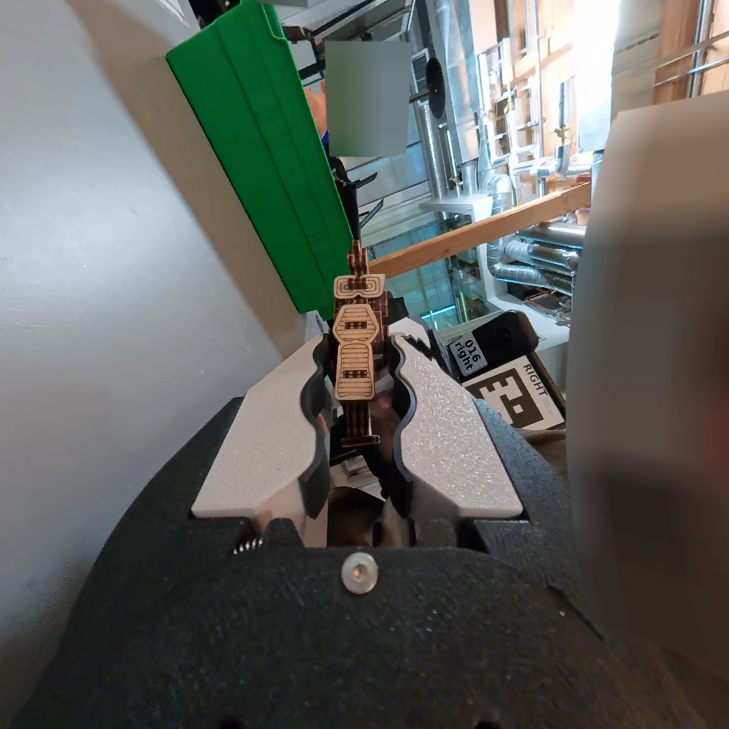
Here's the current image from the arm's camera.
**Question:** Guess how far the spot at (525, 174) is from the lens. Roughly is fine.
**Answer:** 3.7 meters

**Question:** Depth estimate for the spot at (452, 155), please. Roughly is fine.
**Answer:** 4.8 meters

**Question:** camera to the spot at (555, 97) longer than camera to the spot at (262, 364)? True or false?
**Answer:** true

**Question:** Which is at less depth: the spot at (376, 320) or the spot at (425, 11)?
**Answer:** the spot at (376, 320)

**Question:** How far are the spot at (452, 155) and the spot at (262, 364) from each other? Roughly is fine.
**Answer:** 5.9 meters

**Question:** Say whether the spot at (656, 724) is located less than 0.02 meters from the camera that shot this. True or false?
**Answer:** false

